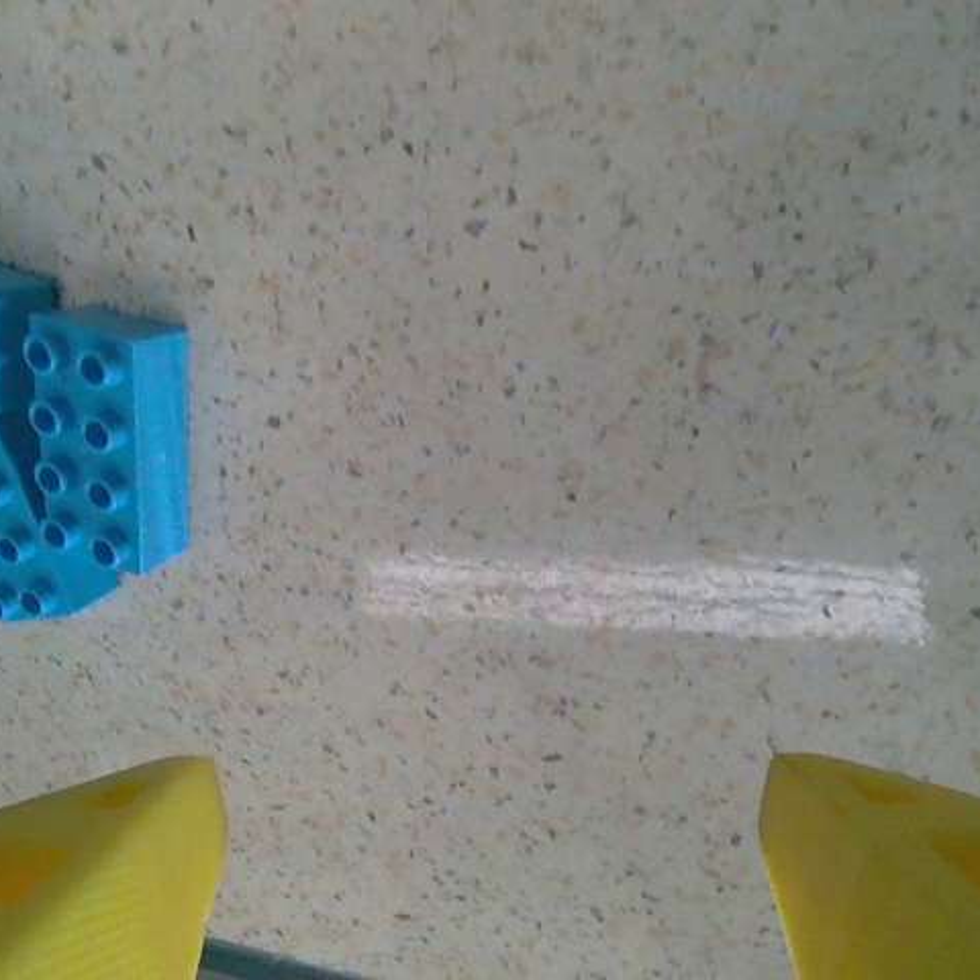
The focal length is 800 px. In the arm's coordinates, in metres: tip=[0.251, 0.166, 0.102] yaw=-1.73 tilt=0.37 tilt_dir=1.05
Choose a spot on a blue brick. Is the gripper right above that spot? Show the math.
Blue brick: at (111, 417)
Going straight down, the gripper lands at: (634, 525)
Gap right in the picture ≈ -0.122 m
Gap up in the picture ≈ 0.021 m
Picture right, in the arm's axes = (cos(yaw), sin(yaw)) = (cos(-1.73), sin(-1.73)) = (-0.159, -0.987)
Picture up, in the arm's axes = (-sin(yaw), cos(yaw)) = (0.987, -0.159)
Move = gap right × picture right + gap up × picture up = -0.122 × (-0.159, -0.987) + 0.021 × (0.987, -0.159) = (0.040, 0.117) m
Goal = tip + move = (0.251, 0.166) + (0.040, 0.117) = (0.291, 0.283) m
Length of the move = √(0.040² + 0.117²) = 0.124 m
Lined up (within 0.02 m)? 0.124 ≥ 0.02, so no
